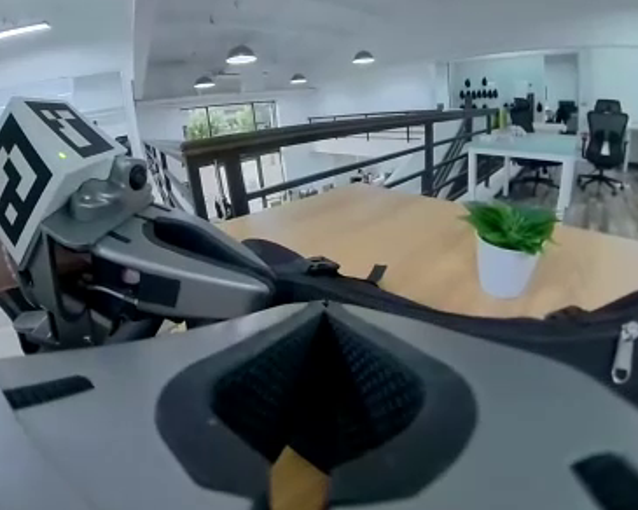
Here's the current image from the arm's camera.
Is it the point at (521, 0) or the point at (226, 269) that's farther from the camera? The point at (521, 0) is further.
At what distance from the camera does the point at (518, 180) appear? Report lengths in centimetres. Depth: 270.7 cm.
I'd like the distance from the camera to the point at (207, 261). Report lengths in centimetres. Somewhere near 15.2 cm.
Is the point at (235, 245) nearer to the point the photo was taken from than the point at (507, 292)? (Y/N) Y
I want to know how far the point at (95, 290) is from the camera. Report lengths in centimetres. That's 13.1 cm.
